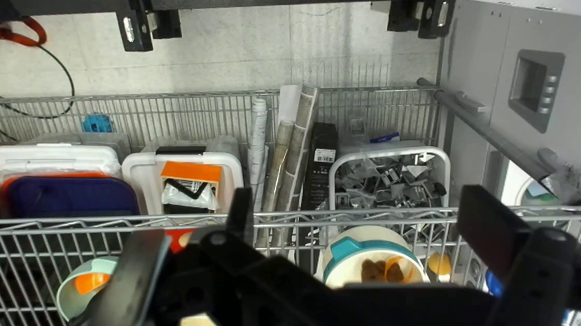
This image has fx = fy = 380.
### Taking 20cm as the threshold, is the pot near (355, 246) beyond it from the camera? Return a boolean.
True

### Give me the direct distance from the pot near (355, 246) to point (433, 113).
75.0cm

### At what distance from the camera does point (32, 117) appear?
114.8cm

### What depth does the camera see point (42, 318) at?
58.8cm

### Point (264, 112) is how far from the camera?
100.4cm

